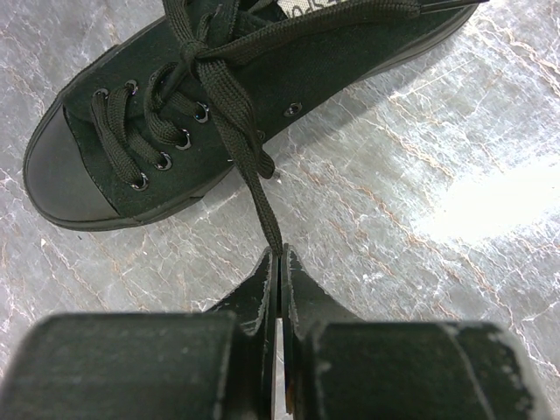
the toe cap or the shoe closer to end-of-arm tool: the shoe
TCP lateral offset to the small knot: left by 1 inch
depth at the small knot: 4 inches
